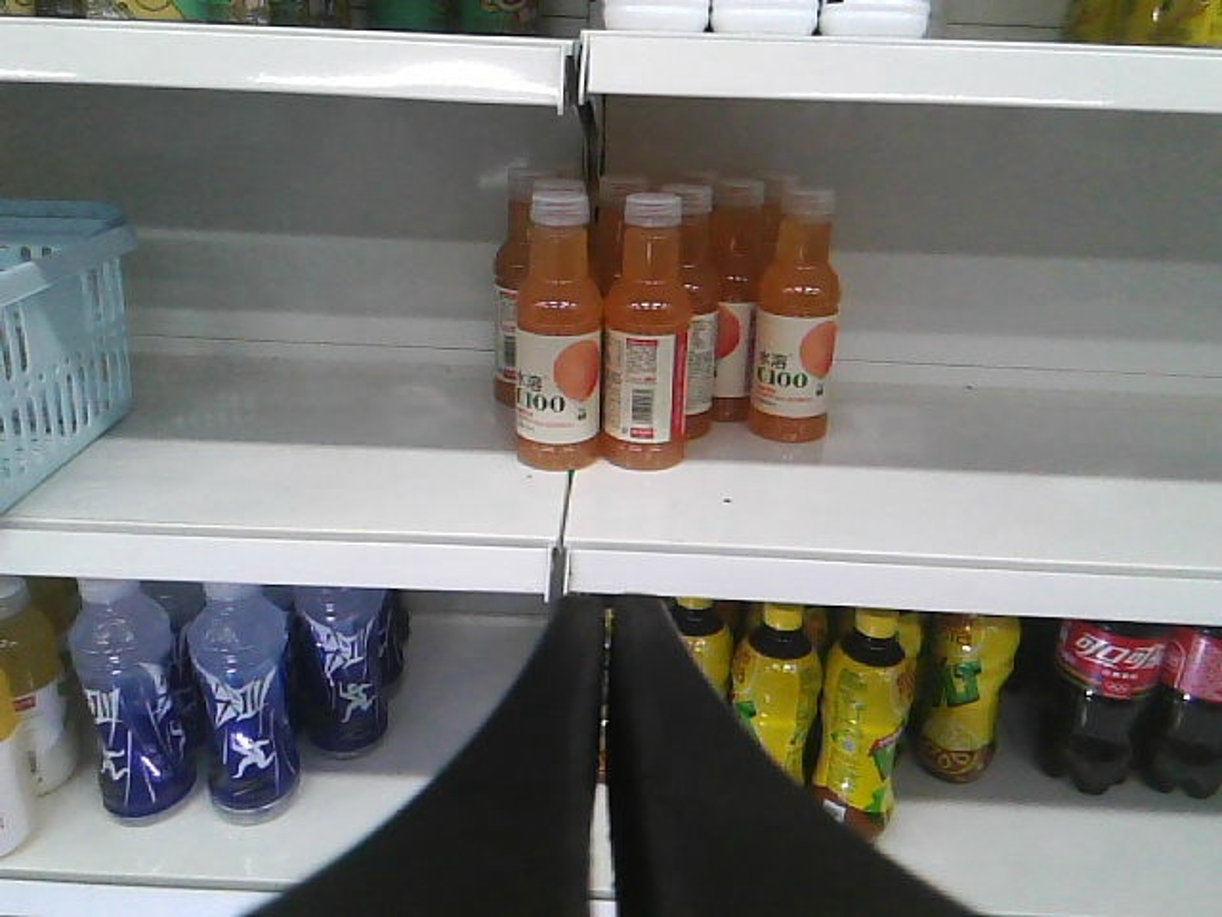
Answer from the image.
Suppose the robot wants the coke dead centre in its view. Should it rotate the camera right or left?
right
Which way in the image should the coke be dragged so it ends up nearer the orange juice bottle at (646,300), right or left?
left
